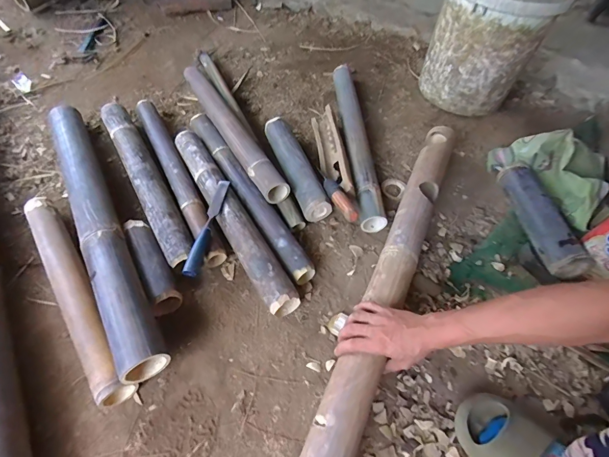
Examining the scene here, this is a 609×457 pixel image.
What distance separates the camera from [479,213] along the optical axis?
83.8cm

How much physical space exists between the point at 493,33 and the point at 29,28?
1.437 metres

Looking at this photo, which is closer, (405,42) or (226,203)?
(226,203)

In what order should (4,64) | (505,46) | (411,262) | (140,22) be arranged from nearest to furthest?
1. (411,262)
2. (505,46)
3. (4,64)
4. (140,22)

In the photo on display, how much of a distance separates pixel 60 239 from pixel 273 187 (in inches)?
16.81

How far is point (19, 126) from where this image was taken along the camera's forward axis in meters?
0.939

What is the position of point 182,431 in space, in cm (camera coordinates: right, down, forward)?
(-19.0, 31.7, 54.6)

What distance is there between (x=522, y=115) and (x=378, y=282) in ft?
2.894

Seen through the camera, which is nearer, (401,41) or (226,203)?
(226,203)

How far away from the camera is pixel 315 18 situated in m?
1.299

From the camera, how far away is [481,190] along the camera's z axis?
34.37 inches

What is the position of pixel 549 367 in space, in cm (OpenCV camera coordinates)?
(45.0, 25.6, 64.1)

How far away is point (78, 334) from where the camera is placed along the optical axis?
0.564 metres

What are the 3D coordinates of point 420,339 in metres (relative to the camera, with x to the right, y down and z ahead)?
(0.170, 0.164, 0.514)

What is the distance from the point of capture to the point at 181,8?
1.274 meters

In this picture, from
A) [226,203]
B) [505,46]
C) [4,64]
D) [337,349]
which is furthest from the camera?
[4,64]

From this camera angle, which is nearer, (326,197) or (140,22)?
(326,197)

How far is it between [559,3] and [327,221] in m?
0.713

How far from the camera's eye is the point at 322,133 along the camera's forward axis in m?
0.956

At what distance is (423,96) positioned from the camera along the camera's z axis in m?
1.054

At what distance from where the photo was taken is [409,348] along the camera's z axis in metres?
0.521

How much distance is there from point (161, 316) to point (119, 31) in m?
1.099

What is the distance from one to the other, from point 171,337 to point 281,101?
74.0cm
